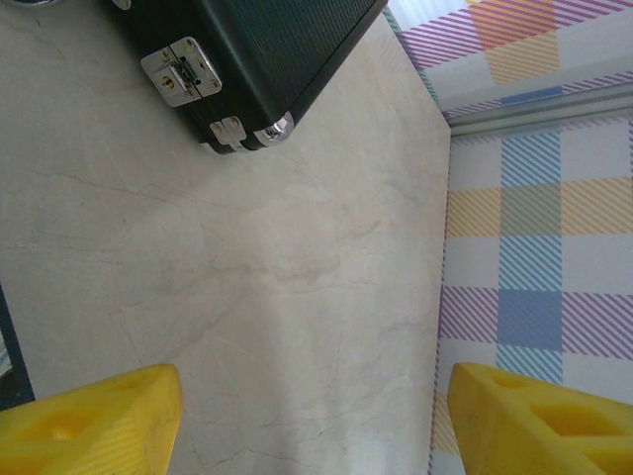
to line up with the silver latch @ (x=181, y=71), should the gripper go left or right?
left

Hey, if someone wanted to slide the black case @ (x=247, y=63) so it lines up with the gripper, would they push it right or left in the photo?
right

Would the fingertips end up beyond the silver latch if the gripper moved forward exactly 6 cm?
no

